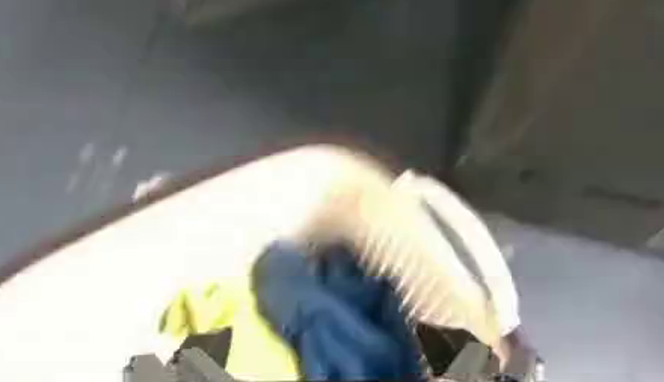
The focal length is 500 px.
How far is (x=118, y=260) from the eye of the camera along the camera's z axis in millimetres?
411

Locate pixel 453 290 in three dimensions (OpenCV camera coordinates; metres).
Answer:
(0.095, 0.079, 0.392)

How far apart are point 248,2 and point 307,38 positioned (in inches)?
4.52

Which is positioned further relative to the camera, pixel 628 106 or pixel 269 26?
pixel 269 26

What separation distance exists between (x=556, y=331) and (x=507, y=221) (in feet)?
0.479

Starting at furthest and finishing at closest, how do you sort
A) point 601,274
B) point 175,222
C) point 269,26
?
point 269,26
point 601,274
point 175,222

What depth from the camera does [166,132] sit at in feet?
2.333

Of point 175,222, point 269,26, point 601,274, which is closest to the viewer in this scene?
point 175,222

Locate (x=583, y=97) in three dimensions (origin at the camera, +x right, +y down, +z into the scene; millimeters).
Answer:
(213, -79, 439)

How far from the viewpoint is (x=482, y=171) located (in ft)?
1.919

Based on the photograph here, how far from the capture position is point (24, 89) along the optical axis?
747 mm

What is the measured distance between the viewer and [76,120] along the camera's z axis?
720mm

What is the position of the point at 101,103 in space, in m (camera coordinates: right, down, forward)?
(-0.345, -0.131, 0.736)

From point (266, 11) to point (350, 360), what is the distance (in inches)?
24.26

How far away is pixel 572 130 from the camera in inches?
18.73

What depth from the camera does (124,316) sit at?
1.526 feet

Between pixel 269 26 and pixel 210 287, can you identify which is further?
pixel 269 26

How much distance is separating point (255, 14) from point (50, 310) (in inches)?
23.83

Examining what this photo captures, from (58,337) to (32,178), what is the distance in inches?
13.36

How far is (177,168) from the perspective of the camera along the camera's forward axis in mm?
680

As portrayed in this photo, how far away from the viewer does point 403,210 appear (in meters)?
0.419

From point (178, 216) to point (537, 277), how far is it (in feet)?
1.418

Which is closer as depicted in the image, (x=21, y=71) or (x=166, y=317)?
(x=166, y=317)
